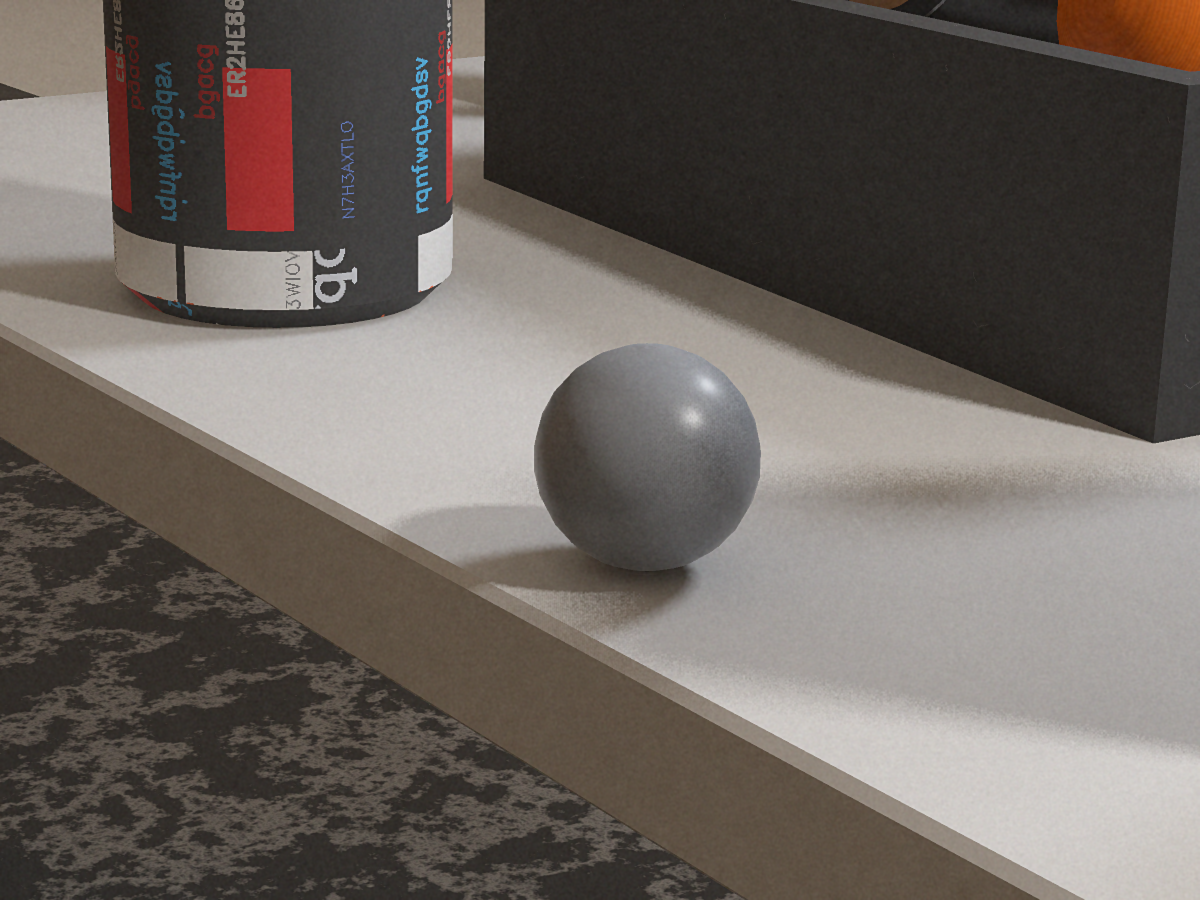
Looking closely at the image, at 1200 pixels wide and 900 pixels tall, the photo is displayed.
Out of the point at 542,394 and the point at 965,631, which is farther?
the point at 542,394

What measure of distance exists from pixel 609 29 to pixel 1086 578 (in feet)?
0.956

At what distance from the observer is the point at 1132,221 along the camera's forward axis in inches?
19.19

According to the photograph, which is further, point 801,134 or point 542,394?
point 801,134

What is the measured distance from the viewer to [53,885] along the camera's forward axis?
1856 mm

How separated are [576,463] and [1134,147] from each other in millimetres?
157

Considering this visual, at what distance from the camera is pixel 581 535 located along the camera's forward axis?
1.323ft

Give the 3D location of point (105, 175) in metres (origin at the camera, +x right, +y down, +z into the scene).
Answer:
(-0.153, -0.085, 0.729)

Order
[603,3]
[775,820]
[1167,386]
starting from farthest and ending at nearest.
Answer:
[603,3] > [1167,386] > [775,820]

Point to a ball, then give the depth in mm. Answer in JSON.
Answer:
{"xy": [647, 457], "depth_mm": 392}

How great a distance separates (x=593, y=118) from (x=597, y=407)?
0.289 metres

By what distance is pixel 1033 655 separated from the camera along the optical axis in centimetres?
38.3

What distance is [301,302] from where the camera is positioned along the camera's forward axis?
55.7 cm

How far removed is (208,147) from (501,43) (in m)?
0.186

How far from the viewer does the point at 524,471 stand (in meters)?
0.466

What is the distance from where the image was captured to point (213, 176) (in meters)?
0.548

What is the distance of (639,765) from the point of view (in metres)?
0.378

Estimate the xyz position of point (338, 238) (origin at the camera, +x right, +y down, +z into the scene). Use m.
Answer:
(-0.062, -0.050, 0.555)
